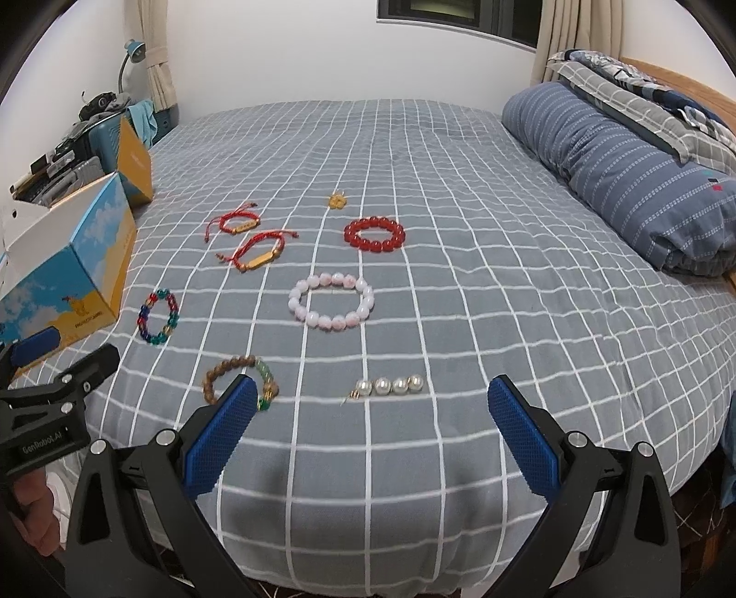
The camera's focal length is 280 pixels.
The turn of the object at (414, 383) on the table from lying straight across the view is 7°.
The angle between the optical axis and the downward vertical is 45°.
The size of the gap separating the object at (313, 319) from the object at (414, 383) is 0.05 m.
